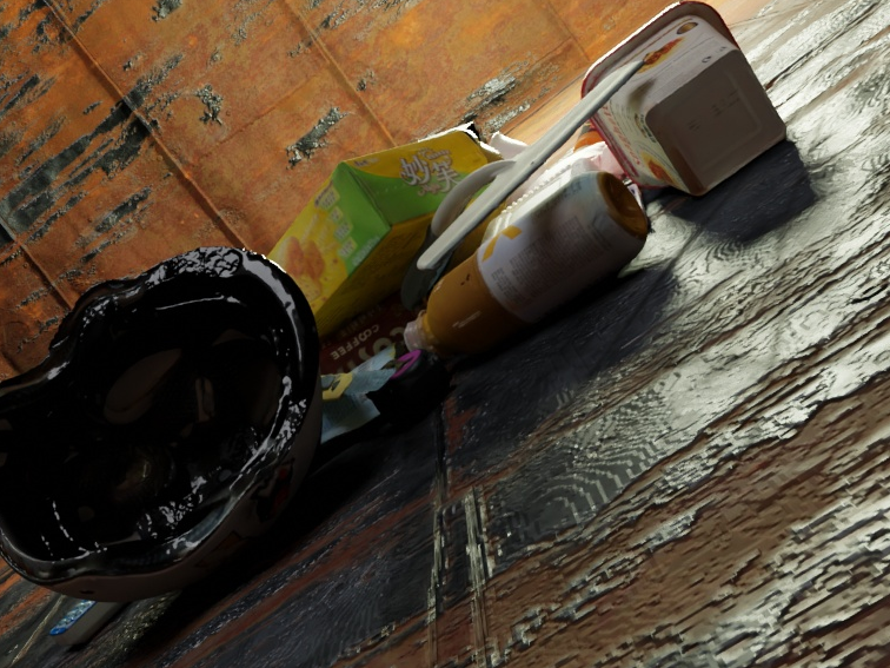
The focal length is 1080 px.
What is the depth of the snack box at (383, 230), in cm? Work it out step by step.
Opposite edges: (474, 129), (317, 329)
True size ≈ 21.7 cm
Size in pixels = √((474 - 317)² + (329 - 129)²) = 254 px
Depth = focal length × true size / size in pixels = 1080 × 21.7 / 254 = 92.3 cm
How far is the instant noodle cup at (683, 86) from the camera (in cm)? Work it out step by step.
Opposite edges: (633, 32), (733, 175)
True size ≈ 12.7 cm
Size in pixels = √((733 - 633)² + (175 - 32)²) = 174 px
Depth = focal length × true size / size in pixels = 1080 × 12.7 / 174 = 78.8 cm
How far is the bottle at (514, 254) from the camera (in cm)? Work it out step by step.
Opposite edges: (406, 342), (634, 195)
True size ≈ 19.1 cm
Size in pixels = √((634 - 406)² + (342 - 195)²) = 271 px
Depth = focal length × true size / size in pixels = 1080 × 19.1 / 271 = 76.1 cm
